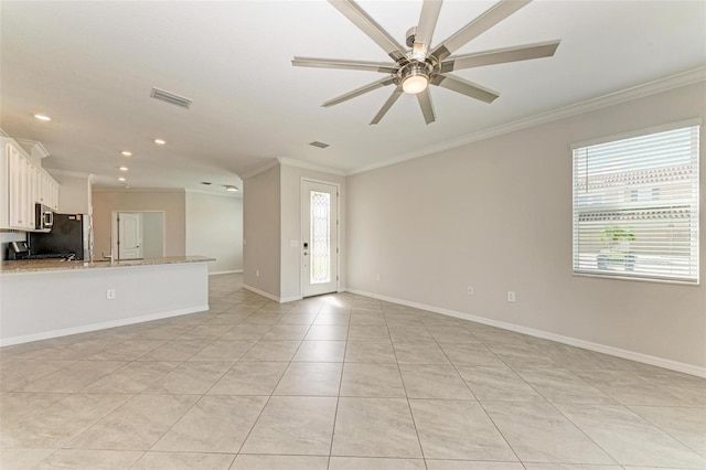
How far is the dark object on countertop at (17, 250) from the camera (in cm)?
411.3
